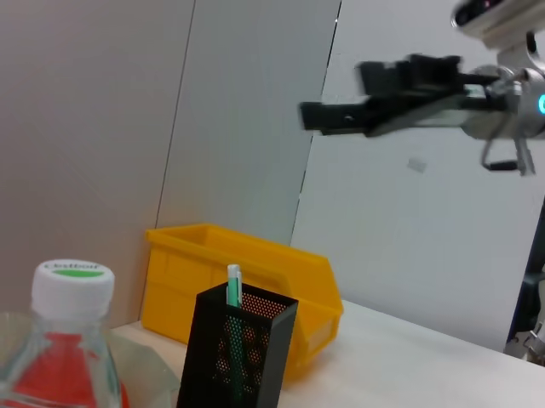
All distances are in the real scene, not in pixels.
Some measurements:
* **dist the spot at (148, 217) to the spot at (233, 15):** 286 millimeters
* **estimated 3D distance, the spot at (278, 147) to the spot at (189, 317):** 374 millimeters
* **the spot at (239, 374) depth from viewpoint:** 435 millimeters
